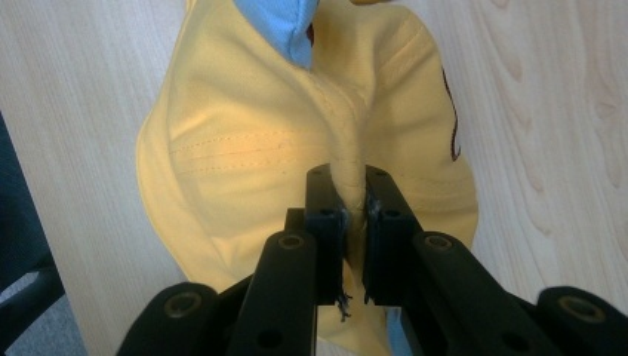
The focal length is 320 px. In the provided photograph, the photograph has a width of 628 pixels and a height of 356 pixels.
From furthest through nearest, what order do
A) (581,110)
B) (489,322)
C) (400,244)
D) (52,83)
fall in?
(581,110) → (52,83) → (400,244) → (489,322)

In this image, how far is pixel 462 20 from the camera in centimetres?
22.2

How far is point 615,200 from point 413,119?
21.1cm

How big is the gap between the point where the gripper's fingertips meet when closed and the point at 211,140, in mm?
64

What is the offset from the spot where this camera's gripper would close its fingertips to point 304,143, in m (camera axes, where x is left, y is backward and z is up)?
(0.012, -0.013, 0.020)

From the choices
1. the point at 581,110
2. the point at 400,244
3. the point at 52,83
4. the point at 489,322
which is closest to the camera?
the point at 489,322

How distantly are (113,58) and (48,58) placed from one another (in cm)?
4.2

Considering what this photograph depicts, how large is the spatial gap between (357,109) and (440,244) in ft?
0.14

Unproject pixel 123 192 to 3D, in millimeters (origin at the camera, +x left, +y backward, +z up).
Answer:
(132, -222, -10)

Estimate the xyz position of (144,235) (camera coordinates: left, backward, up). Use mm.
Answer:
(119, -226, -41)

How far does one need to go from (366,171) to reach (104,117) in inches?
7.69

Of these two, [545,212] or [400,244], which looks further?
[545,212]

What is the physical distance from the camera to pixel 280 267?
0.213ft

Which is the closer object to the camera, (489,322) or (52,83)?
(489,322)

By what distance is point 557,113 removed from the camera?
0.23 metres

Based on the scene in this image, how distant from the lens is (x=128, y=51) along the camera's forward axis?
21.3 cm

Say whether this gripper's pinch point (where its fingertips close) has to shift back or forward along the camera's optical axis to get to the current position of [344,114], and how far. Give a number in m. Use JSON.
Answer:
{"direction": "back", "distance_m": 0.024}

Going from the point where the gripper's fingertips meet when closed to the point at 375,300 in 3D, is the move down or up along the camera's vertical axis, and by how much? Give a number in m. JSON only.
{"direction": "down", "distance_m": 0.025}

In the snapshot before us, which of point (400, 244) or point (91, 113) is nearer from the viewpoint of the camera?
point (400, 244)

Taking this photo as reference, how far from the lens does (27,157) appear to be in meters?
0.22

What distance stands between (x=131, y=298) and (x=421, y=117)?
0.755 ft

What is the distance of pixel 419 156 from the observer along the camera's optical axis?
15.1 cm

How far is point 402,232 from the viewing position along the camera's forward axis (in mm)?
78

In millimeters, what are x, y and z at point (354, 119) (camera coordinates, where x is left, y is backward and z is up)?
(-11, -89, 16)

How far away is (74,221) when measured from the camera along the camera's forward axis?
8.79 inches

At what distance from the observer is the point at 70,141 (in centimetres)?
21.7

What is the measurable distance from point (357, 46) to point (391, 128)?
45mm
